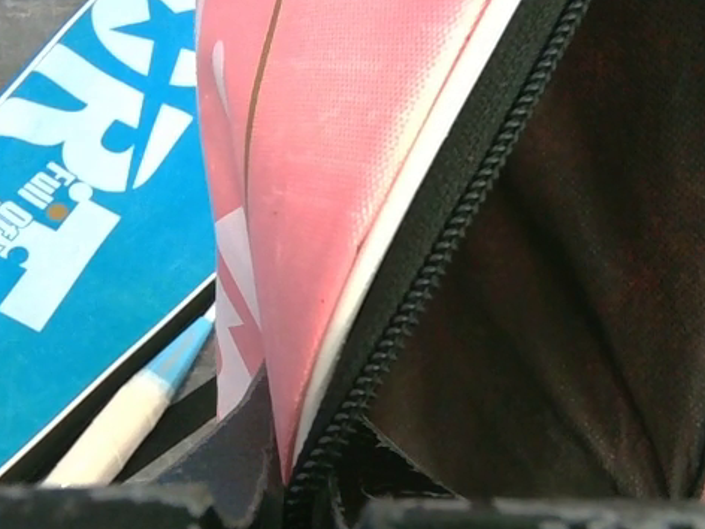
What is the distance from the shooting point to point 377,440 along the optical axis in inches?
3.74

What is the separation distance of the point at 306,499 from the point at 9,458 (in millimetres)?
273

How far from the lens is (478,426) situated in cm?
22.1

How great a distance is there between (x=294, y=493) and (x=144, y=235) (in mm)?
315

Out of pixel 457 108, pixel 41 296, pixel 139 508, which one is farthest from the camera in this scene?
pixel 41 296

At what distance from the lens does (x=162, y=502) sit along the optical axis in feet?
0.11

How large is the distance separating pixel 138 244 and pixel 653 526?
0.36 meters

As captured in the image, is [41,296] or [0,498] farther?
[41,296]

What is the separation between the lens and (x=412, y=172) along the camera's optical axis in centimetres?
8.1

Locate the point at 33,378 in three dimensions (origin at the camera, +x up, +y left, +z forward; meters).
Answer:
(-0.058, 0.161, 0.313)

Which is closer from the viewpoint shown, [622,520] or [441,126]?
[622,520]

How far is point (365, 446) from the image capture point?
92 mm

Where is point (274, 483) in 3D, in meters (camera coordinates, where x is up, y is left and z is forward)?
(-0.028, 0.010, 0.080)

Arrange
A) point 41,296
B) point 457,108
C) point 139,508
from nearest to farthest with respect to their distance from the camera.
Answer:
point 139,508
point 457,108
point 41,296

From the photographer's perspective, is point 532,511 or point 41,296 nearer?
point 532,511

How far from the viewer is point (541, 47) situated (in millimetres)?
81

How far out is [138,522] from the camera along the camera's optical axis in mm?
31

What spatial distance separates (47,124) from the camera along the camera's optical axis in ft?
1.25

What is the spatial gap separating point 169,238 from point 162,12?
18.0 cm

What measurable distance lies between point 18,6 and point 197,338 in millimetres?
273

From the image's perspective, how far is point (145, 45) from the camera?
0.43 meters

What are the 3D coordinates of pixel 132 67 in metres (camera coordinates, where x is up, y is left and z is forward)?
(0.130, 0.146, 0.422)

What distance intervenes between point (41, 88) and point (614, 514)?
42.9cm
